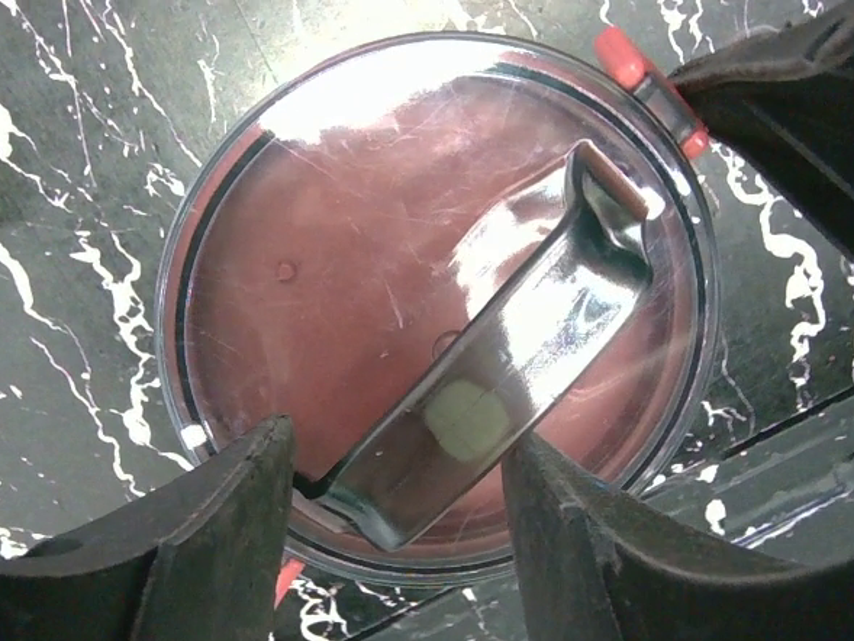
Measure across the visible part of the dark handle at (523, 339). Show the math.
Real span ≈ 9.5 cm
Endpoints: (371, 543), (636, 189)
Apparent span = √((636 - 371)² + (543 - 189)²) = 442 px
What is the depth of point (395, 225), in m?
0.15
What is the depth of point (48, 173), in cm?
30.1
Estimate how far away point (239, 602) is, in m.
0.10
